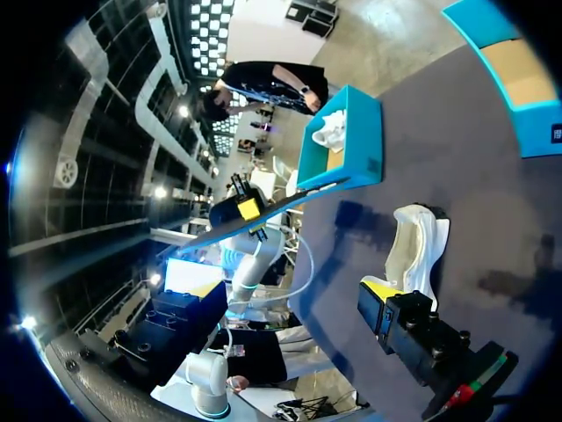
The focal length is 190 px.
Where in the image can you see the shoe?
(417, 247)

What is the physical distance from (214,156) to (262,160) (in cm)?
227.5

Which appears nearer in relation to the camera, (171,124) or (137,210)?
(137,210)

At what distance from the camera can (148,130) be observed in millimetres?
4076

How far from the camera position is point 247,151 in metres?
7.000

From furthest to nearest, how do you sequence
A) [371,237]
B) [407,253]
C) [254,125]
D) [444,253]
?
[254,125] → [371,237] → [407,253] → [444,253]

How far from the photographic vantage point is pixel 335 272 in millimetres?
646

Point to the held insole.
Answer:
(291,204)

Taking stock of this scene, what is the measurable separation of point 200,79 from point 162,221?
5.879 meters

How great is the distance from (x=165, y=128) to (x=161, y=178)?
6.154ft

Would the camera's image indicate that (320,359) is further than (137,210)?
No

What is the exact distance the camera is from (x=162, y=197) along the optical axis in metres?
5.816

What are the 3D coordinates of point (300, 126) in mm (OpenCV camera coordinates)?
(172, -2135, 4036)

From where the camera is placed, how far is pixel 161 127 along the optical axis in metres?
4.644

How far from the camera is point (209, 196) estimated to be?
725.6 cm

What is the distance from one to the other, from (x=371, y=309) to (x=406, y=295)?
0.080 ft

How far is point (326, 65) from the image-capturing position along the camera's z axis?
121.31 inches

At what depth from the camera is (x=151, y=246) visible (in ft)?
17.498

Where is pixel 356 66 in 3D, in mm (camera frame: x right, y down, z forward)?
(941, -2219, 1955)
